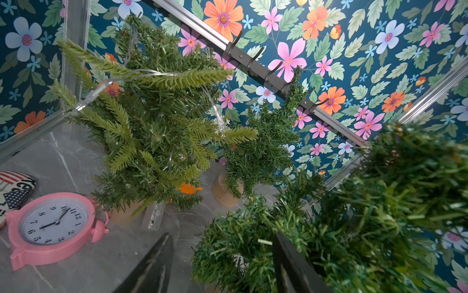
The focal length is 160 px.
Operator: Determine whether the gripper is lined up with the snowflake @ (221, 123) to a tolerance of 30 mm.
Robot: yes
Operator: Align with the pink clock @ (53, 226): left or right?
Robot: left
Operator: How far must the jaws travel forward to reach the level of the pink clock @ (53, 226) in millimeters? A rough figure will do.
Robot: 131
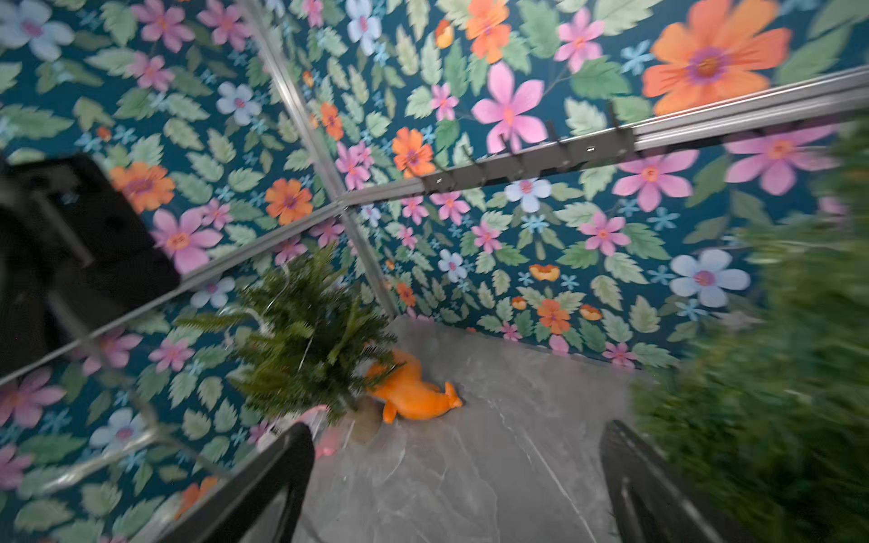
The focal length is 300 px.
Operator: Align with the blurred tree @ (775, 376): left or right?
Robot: right
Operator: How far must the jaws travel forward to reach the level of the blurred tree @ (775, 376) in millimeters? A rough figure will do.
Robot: 39
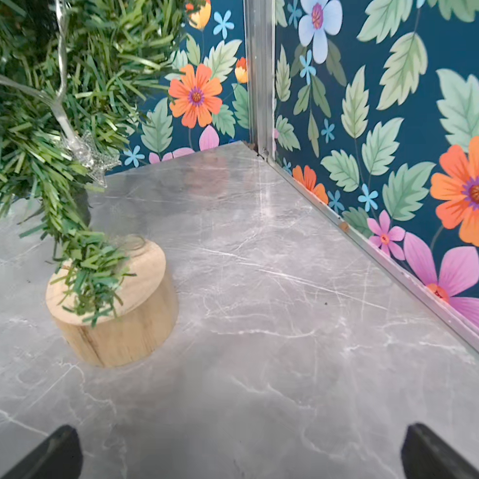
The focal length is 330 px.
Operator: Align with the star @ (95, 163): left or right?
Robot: left
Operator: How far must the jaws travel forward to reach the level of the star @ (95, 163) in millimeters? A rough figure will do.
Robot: 97
